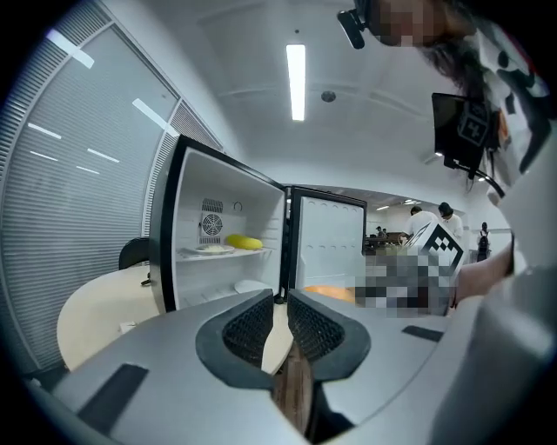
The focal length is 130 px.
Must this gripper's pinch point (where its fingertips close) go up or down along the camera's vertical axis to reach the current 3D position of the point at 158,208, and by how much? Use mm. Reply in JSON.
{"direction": "up", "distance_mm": 83}

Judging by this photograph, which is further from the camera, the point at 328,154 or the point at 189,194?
the point at 328,154

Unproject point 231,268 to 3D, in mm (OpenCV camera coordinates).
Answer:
(-215, 204, 544)

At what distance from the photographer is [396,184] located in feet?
8.312

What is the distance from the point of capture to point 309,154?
109.79 inches

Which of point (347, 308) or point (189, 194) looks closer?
point (347, 308)

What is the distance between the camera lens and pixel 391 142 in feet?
8.093

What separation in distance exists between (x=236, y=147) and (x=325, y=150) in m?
1.983

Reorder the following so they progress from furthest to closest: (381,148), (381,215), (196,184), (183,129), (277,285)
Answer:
(381,215) > (381,148) > (183,129) > (277,285) > (196,184)

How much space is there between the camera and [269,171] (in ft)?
9.601

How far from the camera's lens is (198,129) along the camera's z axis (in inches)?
55.35

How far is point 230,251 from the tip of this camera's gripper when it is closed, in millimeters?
306

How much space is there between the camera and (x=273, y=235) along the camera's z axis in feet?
1.715

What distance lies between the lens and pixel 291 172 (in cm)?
285.7

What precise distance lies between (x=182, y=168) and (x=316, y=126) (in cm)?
344.6

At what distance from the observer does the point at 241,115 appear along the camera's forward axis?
2.363 m

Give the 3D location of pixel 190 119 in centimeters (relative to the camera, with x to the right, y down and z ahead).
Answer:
(-112.2, -130.4, 120.0)

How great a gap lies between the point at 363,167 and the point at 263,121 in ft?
8.403

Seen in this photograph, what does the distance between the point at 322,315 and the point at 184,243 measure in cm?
47.6

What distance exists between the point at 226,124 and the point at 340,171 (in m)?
2.544

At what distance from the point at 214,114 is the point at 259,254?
2366 mm

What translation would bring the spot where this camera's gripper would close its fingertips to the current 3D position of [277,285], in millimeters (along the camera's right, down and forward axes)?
(-18, 198, 387)

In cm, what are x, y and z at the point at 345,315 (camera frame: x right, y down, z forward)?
(3.7, 5.2, 5.9)

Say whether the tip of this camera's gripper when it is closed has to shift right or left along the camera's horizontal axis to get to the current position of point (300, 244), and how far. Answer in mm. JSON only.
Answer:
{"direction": "right", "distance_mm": 72}

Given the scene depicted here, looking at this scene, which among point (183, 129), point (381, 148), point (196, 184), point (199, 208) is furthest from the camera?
point (381, 148)

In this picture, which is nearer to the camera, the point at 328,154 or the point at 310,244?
the point at 310,244

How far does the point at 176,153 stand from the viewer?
0.200 m
